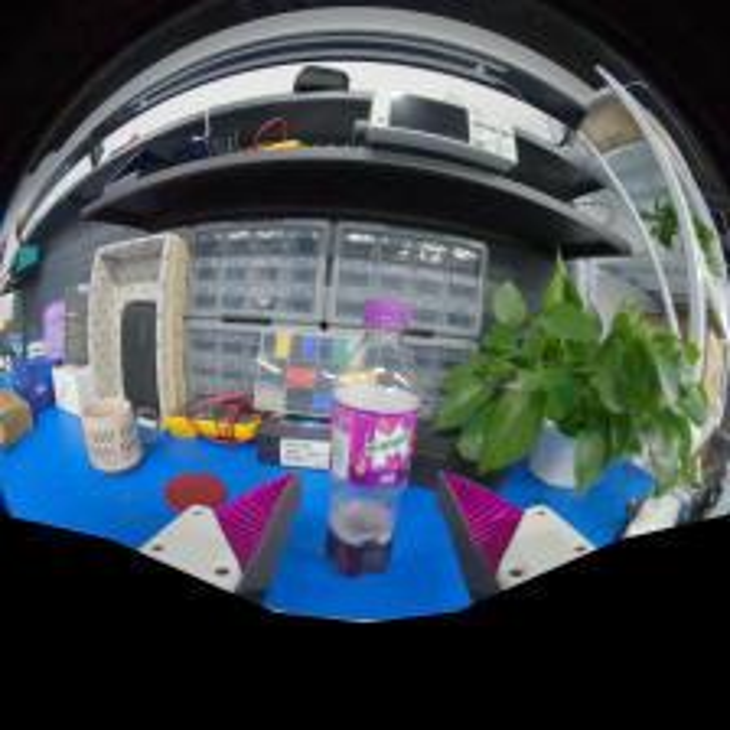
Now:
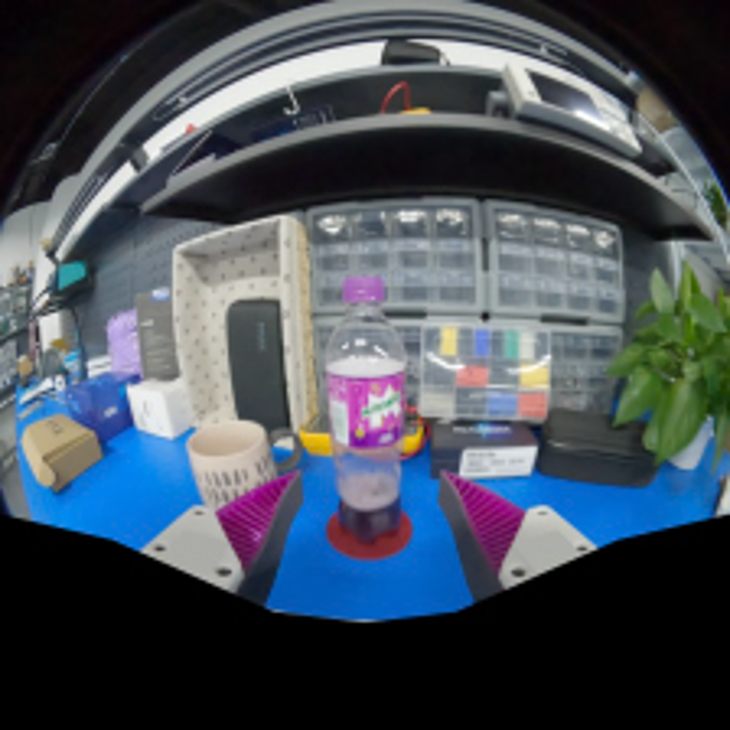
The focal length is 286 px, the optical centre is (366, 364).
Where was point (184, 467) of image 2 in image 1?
[82, 434]
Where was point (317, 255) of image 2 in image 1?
[194, 267]
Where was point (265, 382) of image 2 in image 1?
[143, 371]
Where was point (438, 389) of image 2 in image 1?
[271, 386]
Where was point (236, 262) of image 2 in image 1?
[137, 267]
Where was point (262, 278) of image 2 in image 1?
[152, 283]
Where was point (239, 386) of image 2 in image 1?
[126, 373]
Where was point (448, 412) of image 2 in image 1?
[278, 407]
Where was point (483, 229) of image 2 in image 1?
[330, 248]
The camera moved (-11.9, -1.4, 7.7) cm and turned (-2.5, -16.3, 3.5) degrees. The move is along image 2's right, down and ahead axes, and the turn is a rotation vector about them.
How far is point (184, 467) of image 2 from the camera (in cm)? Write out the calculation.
Match in image 1: (82, 434)
Lens distortion: too large to triangulate
Depth by eye: about 34.8 cm
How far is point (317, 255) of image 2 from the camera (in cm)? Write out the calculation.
Match in image 1: (194, 267)
Lens distortion: too large to triangulate
Depth by eye: about 43.5 cm
